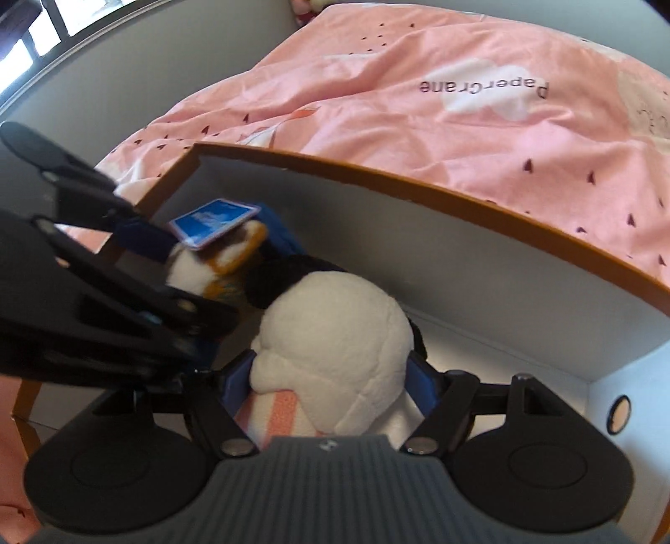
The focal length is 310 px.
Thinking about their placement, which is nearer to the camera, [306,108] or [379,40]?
[306,108]

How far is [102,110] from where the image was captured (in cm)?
88.8

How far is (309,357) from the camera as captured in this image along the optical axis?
0.115 metres

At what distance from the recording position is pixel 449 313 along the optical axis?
18.8cm

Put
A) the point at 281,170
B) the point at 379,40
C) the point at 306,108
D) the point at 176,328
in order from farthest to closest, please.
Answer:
the point at 379,40, the point at 306,108, the point at 281,170, the point at 176,328

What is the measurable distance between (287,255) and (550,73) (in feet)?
1.327

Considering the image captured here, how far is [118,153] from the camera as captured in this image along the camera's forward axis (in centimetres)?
37.0

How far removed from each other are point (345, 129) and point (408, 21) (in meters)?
0.560

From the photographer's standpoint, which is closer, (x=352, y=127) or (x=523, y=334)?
(x=523, y=334)

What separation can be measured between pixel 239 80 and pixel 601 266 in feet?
2.008

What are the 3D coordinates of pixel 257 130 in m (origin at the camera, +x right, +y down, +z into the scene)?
(-0.100, -0.203, 0.378)

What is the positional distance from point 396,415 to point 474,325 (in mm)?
75

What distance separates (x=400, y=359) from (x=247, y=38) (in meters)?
1.804

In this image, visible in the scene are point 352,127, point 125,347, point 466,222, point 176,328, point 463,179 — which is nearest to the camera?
point 125,347

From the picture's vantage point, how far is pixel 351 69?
0.393m

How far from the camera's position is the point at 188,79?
1141 mm

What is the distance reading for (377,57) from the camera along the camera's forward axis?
37.7 centimetres

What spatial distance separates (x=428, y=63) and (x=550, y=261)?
0.396 meters

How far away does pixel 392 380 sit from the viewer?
12.1cm

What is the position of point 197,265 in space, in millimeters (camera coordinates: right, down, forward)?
(-64, -8, 140)

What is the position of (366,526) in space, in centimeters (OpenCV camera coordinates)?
(0.5, 3.6, 3.6)

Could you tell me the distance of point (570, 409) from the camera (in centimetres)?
5.9

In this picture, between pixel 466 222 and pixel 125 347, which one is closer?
pixel 125 347
